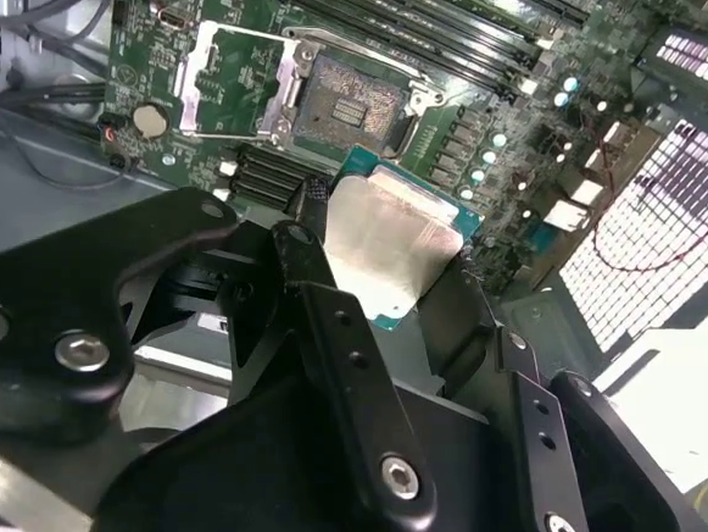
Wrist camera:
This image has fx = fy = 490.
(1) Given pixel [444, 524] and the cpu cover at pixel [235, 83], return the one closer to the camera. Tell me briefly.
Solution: Pixel [444, 524], it seems.
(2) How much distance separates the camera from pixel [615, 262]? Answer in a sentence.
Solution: I'd estimate 0.272 m.
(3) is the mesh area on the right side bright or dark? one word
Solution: bright
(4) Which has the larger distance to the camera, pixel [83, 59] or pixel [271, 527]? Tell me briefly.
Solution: Looks like pixel [83, 59].
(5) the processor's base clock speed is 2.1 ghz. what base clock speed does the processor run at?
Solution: 2.1 ghz
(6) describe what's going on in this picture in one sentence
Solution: a black robotic gripper is holding a computer processor above a green motherboard with an open socket.
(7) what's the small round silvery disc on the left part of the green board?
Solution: it's a coin cell battery.
